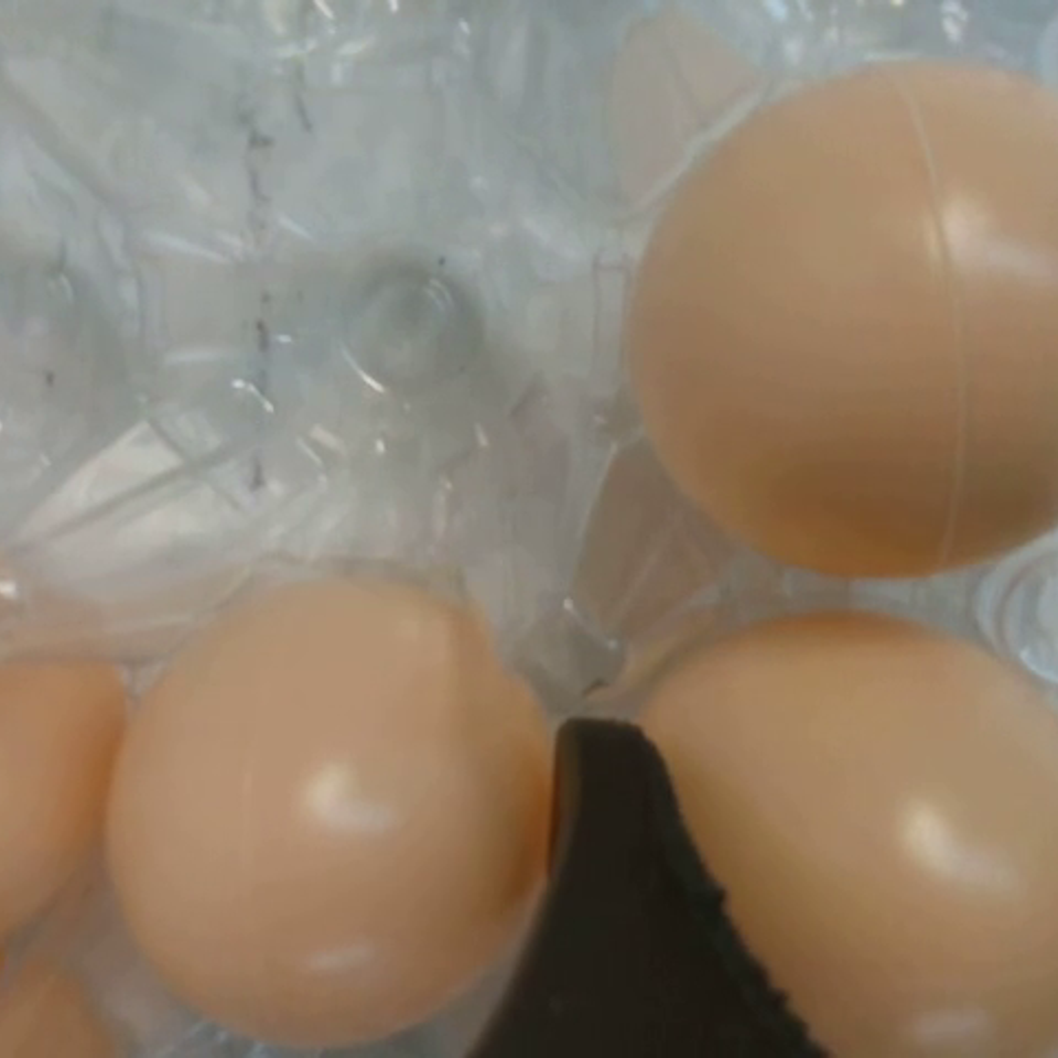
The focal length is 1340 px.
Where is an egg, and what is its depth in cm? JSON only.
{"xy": [865, 307], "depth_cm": 9.5}
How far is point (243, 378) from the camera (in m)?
0.152
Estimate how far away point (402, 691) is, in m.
0.119
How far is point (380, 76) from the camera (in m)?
0.154
